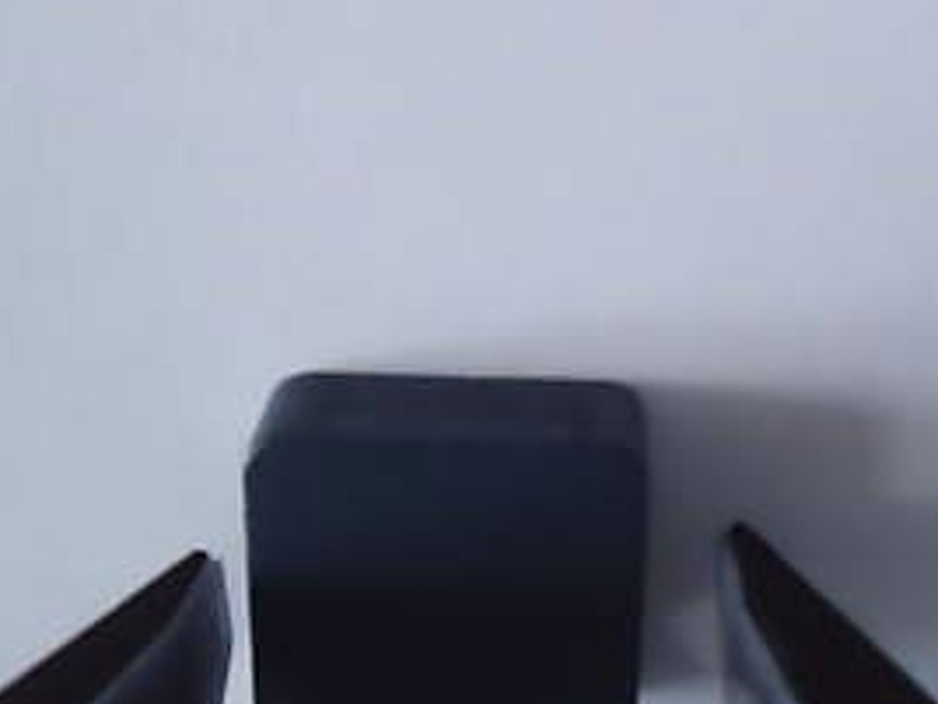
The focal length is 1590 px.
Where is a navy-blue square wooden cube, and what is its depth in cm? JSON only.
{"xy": [446, 527], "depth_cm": 11.8}
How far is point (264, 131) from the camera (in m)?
0.128
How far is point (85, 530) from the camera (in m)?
0.142
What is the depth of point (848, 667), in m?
0.097
